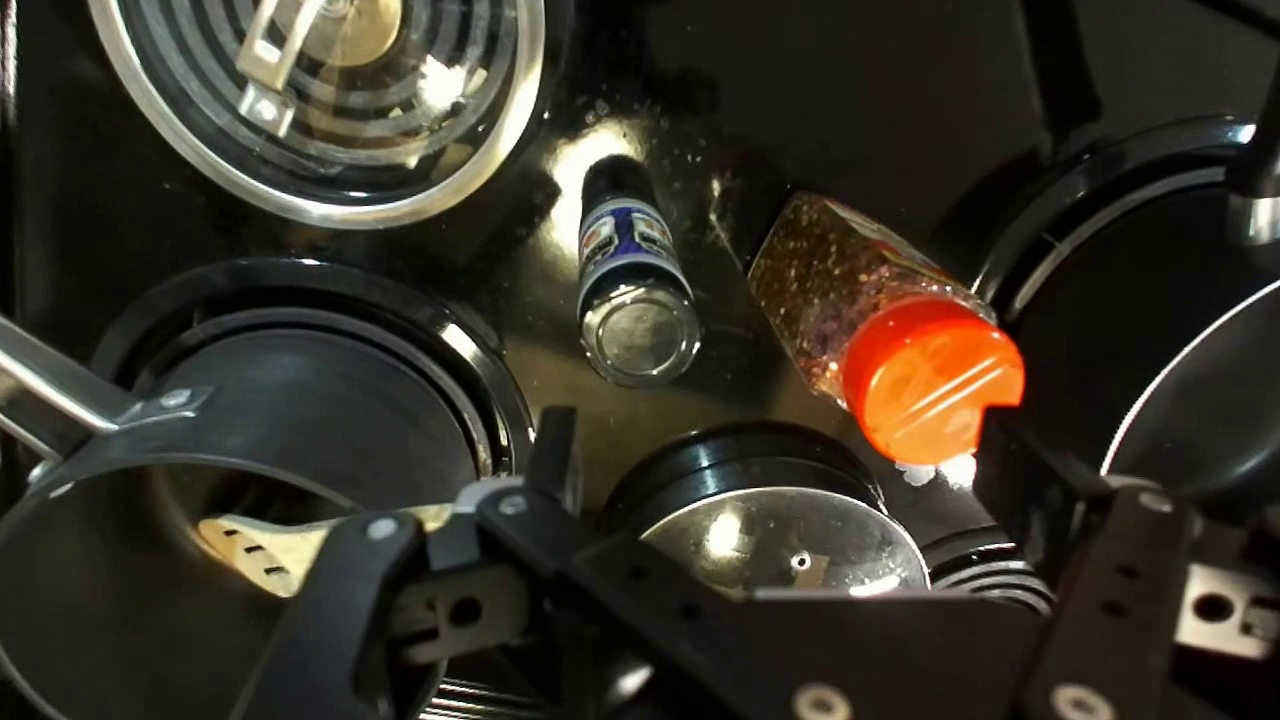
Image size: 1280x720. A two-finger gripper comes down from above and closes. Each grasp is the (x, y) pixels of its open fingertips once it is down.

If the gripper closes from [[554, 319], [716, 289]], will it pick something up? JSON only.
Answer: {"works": true}

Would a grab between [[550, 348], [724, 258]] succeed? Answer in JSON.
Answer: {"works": true}

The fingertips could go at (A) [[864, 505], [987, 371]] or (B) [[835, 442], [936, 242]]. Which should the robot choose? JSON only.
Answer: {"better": "B", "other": "slips"}

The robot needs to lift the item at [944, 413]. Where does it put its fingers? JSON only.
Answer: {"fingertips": [[846, 432], [951, 259]]}

